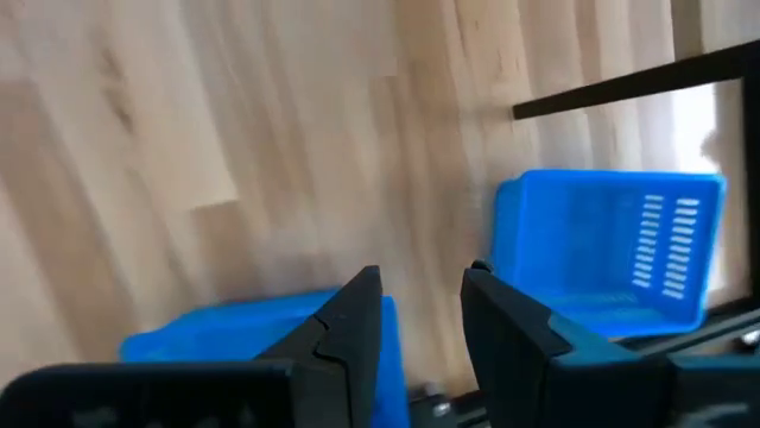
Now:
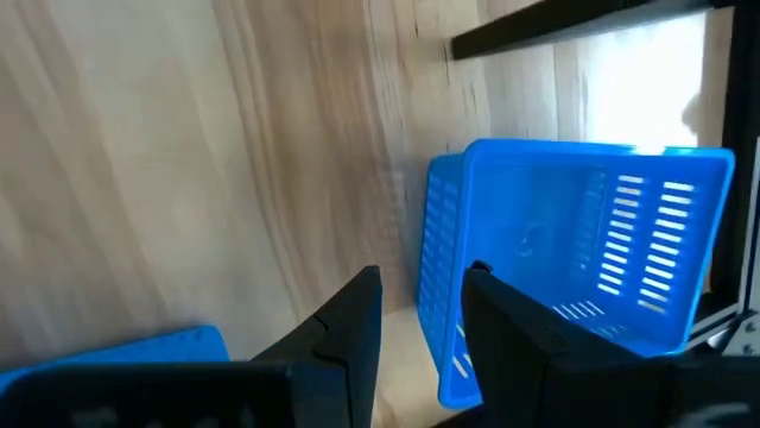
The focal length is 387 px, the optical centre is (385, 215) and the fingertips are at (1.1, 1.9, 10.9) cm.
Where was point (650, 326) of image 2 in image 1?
[672, 308]
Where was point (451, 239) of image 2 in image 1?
[513, 239]
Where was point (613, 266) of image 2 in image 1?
[644, 264]
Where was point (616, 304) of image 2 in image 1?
[647, 294]
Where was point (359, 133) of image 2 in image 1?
[452, 167]
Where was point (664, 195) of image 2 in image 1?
[677, 209]
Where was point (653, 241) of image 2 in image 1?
[672, 244]
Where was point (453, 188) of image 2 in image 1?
[512, 204]
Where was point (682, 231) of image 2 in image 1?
[692, 234]
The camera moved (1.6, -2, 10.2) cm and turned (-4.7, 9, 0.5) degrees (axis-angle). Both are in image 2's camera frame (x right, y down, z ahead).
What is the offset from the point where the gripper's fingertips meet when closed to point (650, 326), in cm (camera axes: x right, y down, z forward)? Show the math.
Same point in image 1: (672, 308)
Lens distortion: small
With the camera's turn undone = (672, 308) rotated by (4.7, -9, -0.5) degrees = (584, 266)
Disparity in x = 584 - 650 = -66 px
Pixels from centre = 584 - 385 = 199 px
Depth = (focal length * move right - pixels from centre * move ahead) / disparity = (387 * 1.6 - 199 * 10.2) / (-66) = (619.2 - 2029.8) / (-66) = -1410.6 / (-66) = 21.4 cm
Right of the camera ≈ 14.8 cm
Down from the camera ≈ 6.2 cm
From the fingertips = (right, down, depth) - fingertips = (14.8, 6.2, 21.4) - (1.1, 1.9, 10.9) = (13.7, 4.3, 10.5) cm
Between the fingers? no
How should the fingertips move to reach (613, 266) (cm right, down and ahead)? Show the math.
Same point in image 1: (644, 264)
Lens distortion: small
With the camera's turn undone = (644, 264) rotated by (4.7, -9, -0.5) degrees = (563, 227)
Disparity in x = 563 - 613 = -50 px
Pixels from centre = 563 - 385 = 178 px
Depth = (focal length * move right - pixels from centre * move ahead) / disparity = (387 * 1.6 - 178 * 10.2) / (-50) = (619.2 - 1815.6) / (-50) = -1196.4 / (-50) = 23.9 cm
Right of the camera = (x - centre x) * depth / focal length = (613 - 385) * 23.9 / 387 = 14.1 cm
Down from the camera = (y - centre y) * depth / focal length = (266 - 215) * 23.9 / 387 = 3.1 cm
From the fingertips = (right, down, depth) - fingertips = (14.1, 3.1, 23.9) - (1.1, 1.9, 10.9) = (13.0, 1.2, 13.0) cm
Between the fingers? no
